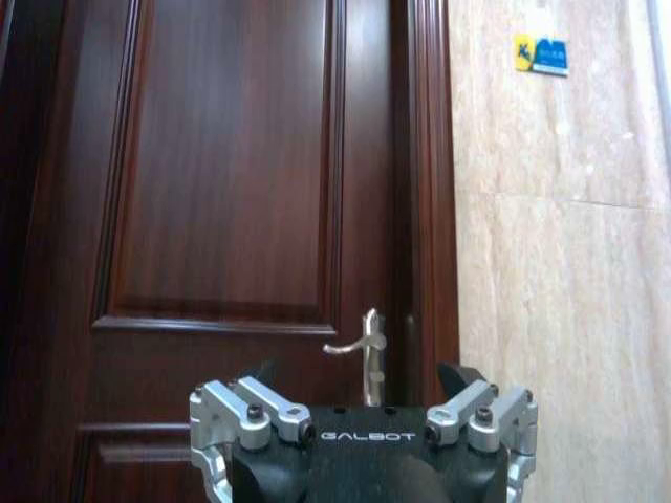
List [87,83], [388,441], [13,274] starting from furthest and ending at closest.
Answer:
[87,83], [13,274], [388,441]

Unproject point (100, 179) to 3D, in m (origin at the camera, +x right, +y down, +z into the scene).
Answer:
(-0.464, -0.107, 0.652)

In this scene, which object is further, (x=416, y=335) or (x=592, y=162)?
(x=592, y=162)

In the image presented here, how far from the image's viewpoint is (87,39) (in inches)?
27.30

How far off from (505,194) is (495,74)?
191 millimetres

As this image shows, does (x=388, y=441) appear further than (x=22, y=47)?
No

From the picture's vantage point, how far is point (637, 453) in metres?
0.618

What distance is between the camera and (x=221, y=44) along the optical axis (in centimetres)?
73.7

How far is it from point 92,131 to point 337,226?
1.636 ft

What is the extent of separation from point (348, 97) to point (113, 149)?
1.578ft

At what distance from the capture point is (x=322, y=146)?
0.728 meters

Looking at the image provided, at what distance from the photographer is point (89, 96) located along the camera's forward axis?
674mm

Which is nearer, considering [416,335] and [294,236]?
[416,335]

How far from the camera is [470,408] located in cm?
13.6

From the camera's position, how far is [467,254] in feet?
2.056

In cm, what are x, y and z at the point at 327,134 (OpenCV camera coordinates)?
(-3.0, -19.2, 73.3)

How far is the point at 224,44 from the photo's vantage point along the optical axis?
73.8 cm

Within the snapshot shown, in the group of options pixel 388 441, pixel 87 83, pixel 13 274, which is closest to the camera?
pixel 388 441

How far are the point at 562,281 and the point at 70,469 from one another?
91.0 cm

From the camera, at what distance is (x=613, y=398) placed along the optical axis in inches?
24.65

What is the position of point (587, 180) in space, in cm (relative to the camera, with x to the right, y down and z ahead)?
(49.6, -11.1, 68.8)

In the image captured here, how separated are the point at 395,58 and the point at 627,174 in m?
0.515

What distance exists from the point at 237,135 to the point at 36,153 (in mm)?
363
